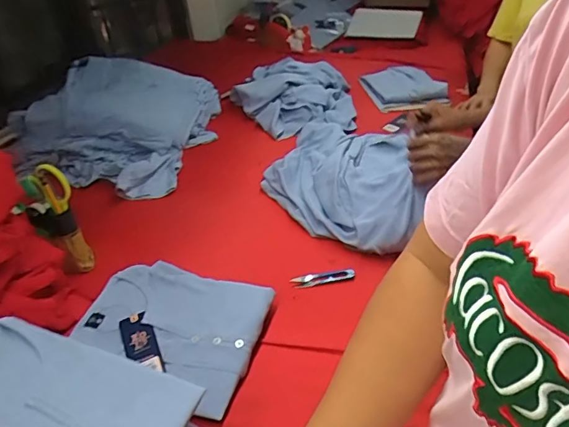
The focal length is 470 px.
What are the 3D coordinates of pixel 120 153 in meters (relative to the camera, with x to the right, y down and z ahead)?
(-0.379, -0.139, 1.085)

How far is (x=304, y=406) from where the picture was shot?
0.608 meters

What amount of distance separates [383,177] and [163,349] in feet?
1.562

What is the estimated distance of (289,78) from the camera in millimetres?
1285

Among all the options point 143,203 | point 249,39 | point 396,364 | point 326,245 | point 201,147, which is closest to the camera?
point 396,364

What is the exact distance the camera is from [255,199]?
41.63 inches

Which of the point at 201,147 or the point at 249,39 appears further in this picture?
the point at 249,39

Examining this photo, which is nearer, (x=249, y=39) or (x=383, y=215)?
(x=383, y=215)

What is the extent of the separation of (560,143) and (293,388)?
1.592ft

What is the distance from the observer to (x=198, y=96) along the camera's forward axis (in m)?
1.242

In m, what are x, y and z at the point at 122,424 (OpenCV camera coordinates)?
(-0.146, 0.191, 0.424)

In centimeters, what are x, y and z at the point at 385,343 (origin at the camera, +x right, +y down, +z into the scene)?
(8.7, 11.2, 40.4)

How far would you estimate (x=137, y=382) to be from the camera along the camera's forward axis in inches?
18.39

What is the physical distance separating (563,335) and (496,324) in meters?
0.039

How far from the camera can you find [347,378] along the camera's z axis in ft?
1.315

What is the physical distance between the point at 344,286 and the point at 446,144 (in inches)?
10.85

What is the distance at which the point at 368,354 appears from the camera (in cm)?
40.5

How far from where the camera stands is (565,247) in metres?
0.219

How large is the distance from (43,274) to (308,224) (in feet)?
1.487

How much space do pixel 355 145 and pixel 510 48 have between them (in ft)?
2.593

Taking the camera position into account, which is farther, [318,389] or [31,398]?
[318,389]

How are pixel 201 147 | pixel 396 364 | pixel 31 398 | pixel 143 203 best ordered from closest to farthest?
pixel 396 364
pixel 31 398
pixel 143 203
pixel 201 147

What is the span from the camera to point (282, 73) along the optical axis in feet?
4.313
